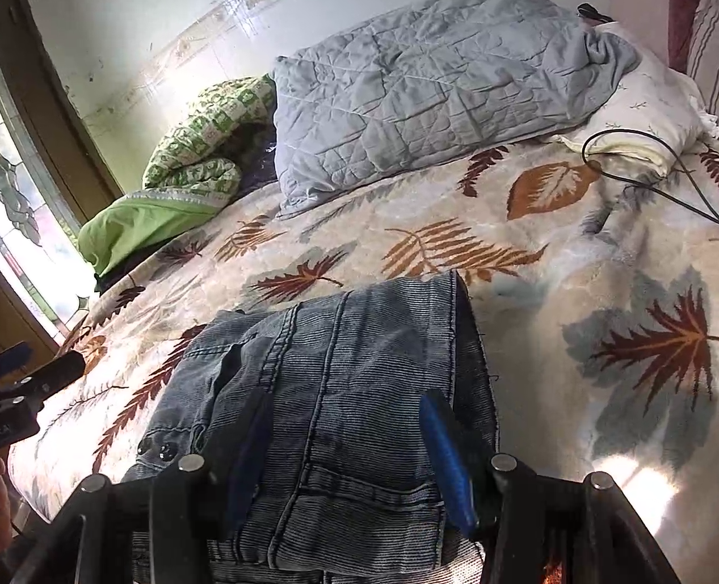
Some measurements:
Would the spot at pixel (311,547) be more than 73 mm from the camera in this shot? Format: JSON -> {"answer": true}
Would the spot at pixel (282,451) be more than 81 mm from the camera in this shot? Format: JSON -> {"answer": true}
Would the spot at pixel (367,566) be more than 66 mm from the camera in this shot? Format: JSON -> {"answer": true}
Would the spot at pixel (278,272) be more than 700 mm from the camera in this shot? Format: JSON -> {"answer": false}
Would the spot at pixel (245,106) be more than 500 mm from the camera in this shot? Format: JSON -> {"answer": true}
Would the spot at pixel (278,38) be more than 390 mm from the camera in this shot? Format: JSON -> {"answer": true}
